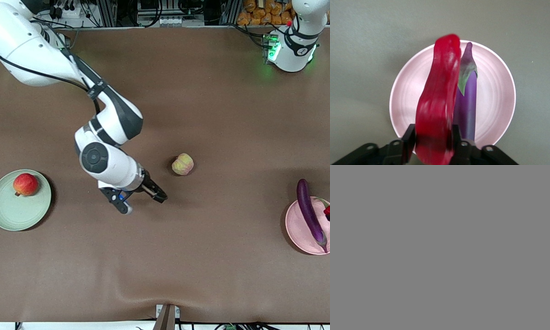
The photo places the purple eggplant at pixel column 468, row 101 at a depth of 19.1 centimetres.
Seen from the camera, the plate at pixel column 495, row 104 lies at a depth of 24.2 centimetres.
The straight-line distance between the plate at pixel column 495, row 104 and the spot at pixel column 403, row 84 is 15.9 centimetres.
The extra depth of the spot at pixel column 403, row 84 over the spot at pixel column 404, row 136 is 7.6 centimetres.
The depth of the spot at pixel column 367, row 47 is 20.8 centimetres.
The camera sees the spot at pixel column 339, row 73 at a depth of 21.0 centimetres.
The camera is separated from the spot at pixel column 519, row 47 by 24.3 centimetres.
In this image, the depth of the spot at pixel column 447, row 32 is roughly 22.0 centimetres.
